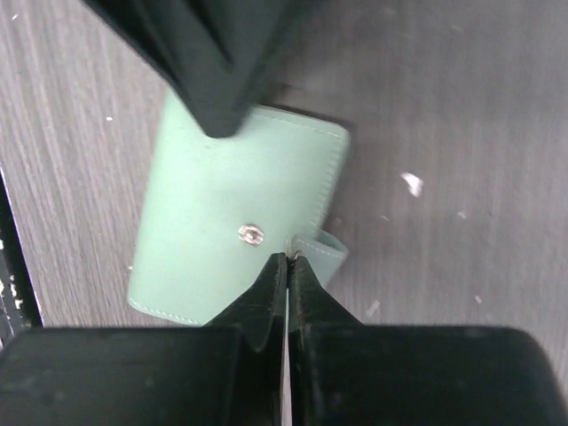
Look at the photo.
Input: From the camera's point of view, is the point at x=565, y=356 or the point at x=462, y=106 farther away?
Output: The point at x=565, y=356.
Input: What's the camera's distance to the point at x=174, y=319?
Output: About 0.17 metres.
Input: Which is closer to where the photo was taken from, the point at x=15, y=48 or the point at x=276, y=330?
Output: The point at x=276, y=330.
